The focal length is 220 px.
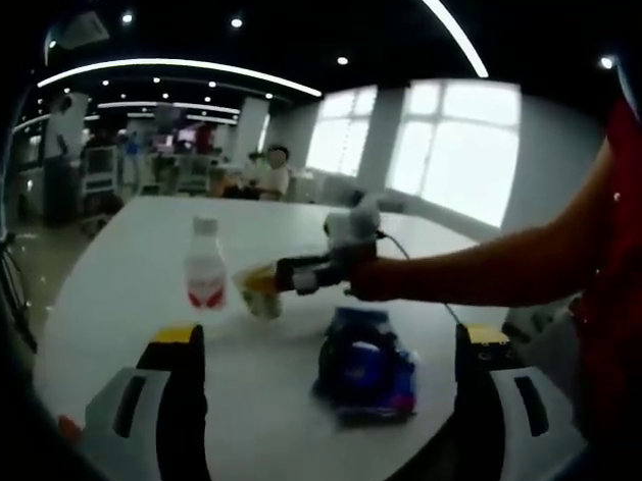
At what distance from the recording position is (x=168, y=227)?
55.9 cm

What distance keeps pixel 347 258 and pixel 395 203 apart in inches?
108.18

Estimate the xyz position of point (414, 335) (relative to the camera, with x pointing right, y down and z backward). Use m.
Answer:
(0.177, 0.183, -0.357)

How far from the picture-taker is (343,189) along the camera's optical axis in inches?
111.86

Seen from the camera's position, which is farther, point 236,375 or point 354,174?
point 354,174

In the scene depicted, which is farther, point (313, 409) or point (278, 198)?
point (278, 198)

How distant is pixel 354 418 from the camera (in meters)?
0.189

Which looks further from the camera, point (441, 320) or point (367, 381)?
point (441, 320)

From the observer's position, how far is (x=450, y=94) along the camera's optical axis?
196.9cm

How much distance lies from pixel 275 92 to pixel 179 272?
18.400 feet

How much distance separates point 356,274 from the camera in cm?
28.8

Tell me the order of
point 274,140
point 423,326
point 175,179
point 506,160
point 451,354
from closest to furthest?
point 451,354 < point 423,326 < point 506,160 < point 175,179 < point 274,140

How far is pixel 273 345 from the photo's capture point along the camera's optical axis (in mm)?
283

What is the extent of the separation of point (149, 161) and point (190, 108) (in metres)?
3.071

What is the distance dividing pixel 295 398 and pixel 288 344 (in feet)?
0.311

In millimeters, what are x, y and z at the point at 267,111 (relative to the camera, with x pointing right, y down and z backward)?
(-1473, -3495, -5026)

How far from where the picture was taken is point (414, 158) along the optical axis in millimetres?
2589

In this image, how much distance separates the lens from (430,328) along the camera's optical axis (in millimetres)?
384

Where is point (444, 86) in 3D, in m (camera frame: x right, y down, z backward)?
(1.652, -2.088, -2.010)

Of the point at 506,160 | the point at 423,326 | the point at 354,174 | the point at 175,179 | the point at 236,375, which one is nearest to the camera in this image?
the point at 236,375

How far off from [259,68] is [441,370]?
188.87 inches

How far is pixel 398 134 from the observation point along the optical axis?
2731mm

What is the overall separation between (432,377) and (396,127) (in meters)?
3.250
